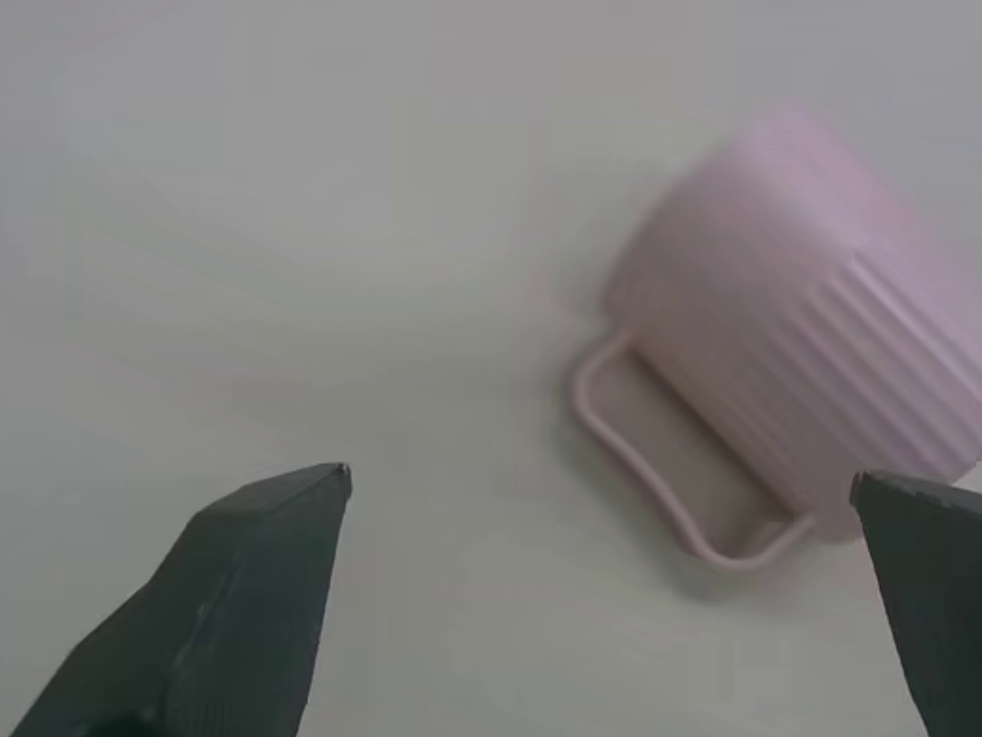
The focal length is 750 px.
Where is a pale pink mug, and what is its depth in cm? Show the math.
Pixel: (781, 289)
Edges: (655, 500), (922, 232)
Span in the image = sqrt((922 - 655)^2 + (500 - 232)^2) = 378 px
Real span: about 9.3 cm
Depth = focal length * real span / span in the image = 750 * 9.3 / 378 = 18.5 cm
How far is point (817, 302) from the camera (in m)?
0.18
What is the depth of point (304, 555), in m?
0.08
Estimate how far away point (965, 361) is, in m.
0.17
